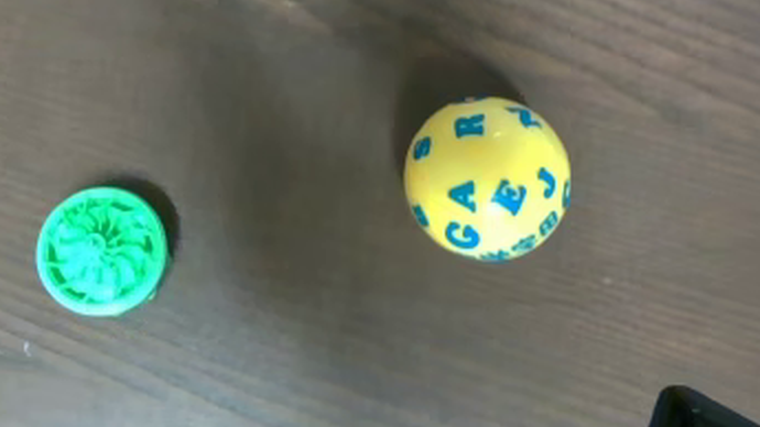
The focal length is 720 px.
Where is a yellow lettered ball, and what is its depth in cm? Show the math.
Pixel: (487, 174)
Opposite edges: (404, 179), (569, 179)
Size in pixels = 569 - 404 = 165 px
Actual size ≈ 6.2 cm
Depth = focal length · actual size / size in pixels = 720 · 6.2 / 165 = 27.1 cm
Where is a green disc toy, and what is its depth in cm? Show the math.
Pixel: (100, 256)
Opposite edges: (36, 252), (166, 252)
Size in pixels = 166 - 36 = 130 px
Actual size ≈ 5.2 cm
Depth = focal length · actual size / size in pixels = 720 · 5.2 / 130 = 28.8 cm
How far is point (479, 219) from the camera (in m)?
0.26
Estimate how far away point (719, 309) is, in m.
0.32
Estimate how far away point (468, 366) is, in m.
0.30
